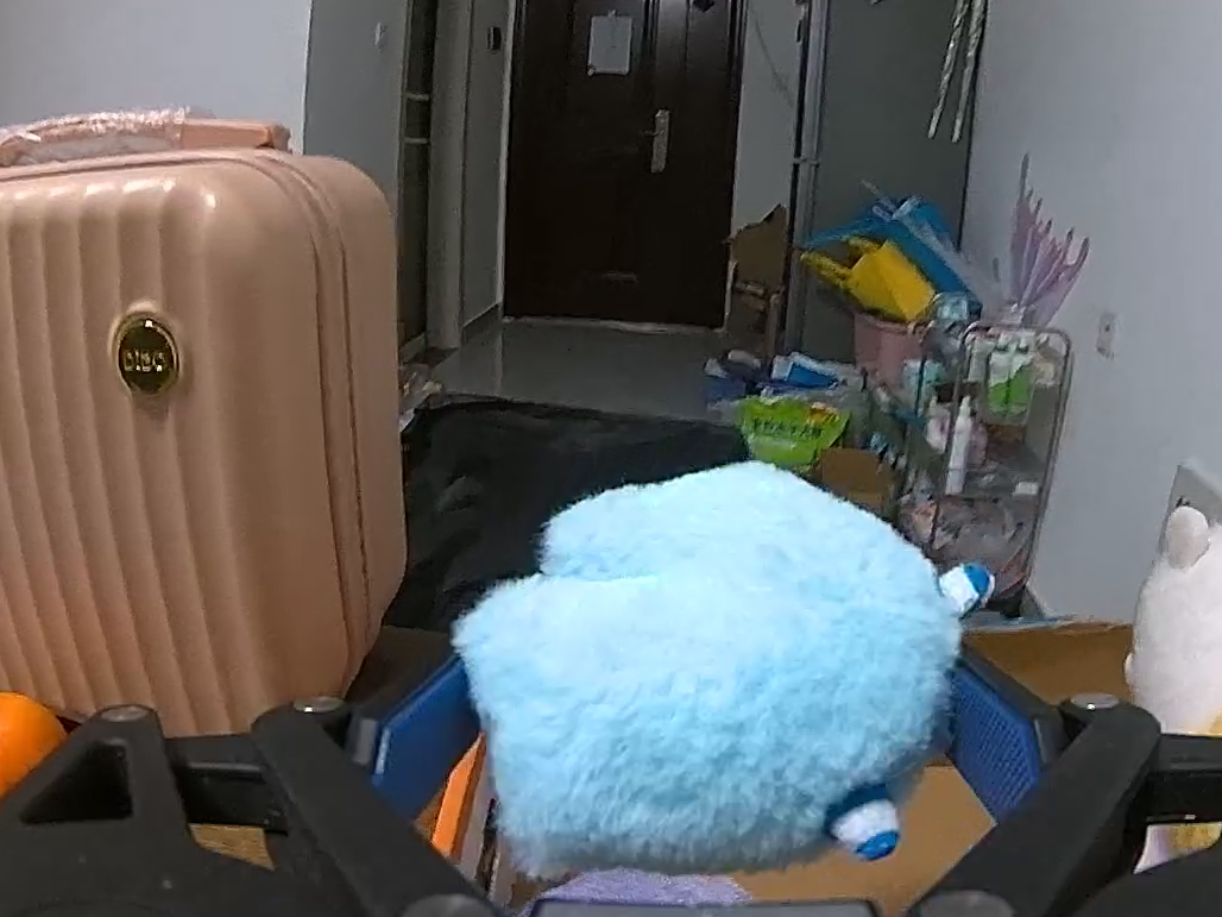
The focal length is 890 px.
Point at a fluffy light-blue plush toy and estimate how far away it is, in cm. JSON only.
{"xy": [717, 674], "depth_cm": 12.2}
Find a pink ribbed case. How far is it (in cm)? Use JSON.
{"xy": [57, 529], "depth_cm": 26.8}
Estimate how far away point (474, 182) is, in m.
4.069
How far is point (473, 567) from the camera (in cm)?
112.1
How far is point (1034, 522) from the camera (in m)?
1.951
